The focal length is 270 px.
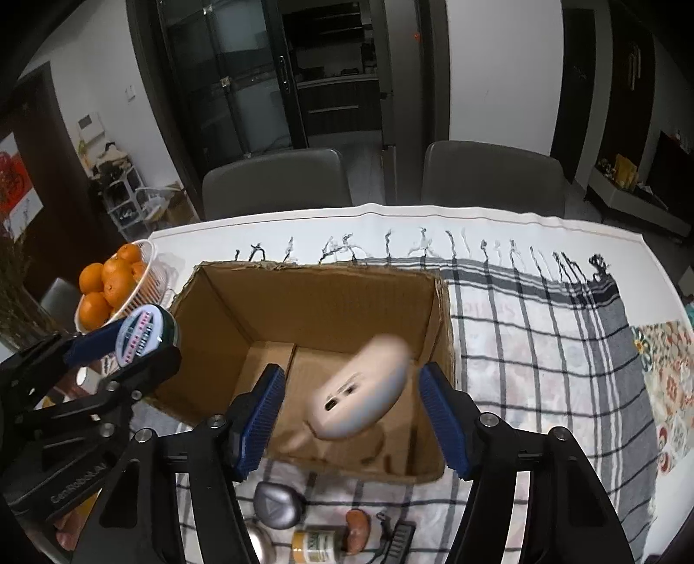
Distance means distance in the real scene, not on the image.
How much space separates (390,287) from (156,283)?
1.487 feet

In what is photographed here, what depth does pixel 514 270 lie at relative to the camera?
0.37 metres

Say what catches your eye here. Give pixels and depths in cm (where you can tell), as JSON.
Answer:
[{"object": "cream clock", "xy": [360, 390]}, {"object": "black comb", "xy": [396, 538]}, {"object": "small jar", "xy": [319, 542]}, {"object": "checked cloth", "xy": [541, 347], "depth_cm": 28.7}, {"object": "cardboard box", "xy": [303, 313], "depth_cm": 26.6}, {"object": "grey fob", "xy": [275, 505], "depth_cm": 19.6}]

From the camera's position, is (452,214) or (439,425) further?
(452,214)

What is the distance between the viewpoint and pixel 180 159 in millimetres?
1209

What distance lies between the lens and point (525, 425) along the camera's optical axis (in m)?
0.23

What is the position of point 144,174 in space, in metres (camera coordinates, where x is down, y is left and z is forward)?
(-0.822, 1.367, 1.226)

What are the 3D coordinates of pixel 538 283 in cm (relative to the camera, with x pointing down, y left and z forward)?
(-2.4, -30.1, 35.2)

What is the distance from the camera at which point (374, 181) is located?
6.622 feet

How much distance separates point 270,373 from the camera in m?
0.10

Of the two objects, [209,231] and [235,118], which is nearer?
[209,231]

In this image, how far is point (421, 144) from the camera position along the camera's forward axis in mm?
1294

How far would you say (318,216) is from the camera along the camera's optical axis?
51.3 cm

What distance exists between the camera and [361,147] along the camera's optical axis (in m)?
2.56

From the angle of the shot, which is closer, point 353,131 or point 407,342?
point 407,342

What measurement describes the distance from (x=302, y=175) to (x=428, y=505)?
1.928ft

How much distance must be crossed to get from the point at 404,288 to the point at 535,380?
221 millimetres

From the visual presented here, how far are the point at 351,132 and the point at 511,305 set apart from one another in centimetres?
316.5
